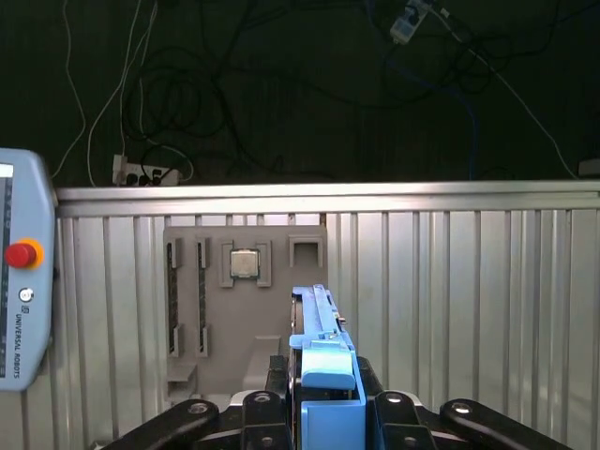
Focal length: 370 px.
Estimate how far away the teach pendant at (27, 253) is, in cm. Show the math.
Physical size ≈ 28.7 cm
Edges: (27, 151), (27, 386)
Apparent size = 386 − 151 = 235 px
Distance from the camera = focal length × physical size / apparent size = 370 × 28.7 / 235 = 45.2 cm
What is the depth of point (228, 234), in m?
0.466
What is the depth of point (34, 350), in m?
0.447
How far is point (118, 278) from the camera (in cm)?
47.8
